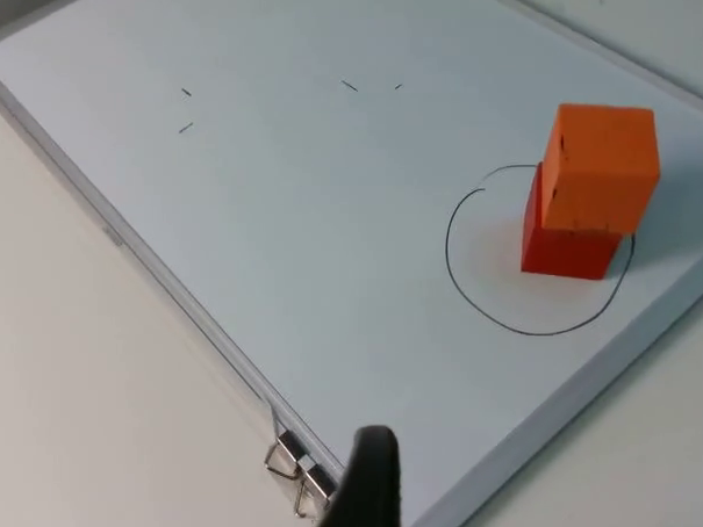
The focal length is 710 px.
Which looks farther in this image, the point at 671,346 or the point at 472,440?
the point at 671,346

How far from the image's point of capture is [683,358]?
420 mm

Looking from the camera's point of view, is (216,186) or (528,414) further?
(216,186)

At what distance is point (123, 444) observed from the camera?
1.363ft

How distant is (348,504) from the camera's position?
3.40 inches

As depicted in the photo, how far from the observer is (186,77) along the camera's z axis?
1.953 feet

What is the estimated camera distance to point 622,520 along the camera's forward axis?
369 mm

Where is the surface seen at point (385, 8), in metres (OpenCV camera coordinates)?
(0.029, -0.222, 0.627)

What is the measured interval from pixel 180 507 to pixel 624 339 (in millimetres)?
272

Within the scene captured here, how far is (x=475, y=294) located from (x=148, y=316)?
0.697ft

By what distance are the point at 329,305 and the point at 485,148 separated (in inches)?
6.77

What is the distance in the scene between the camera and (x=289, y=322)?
449mm

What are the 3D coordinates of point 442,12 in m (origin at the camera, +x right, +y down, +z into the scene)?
(0.078, -0.216, 0.618)

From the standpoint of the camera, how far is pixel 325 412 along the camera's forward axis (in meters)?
0.411

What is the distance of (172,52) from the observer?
61.5 centimetres

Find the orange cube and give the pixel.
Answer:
[599,168]

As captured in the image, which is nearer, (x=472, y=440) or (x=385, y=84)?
(x=472, y=440)

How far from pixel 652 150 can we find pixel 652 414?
14.7cm
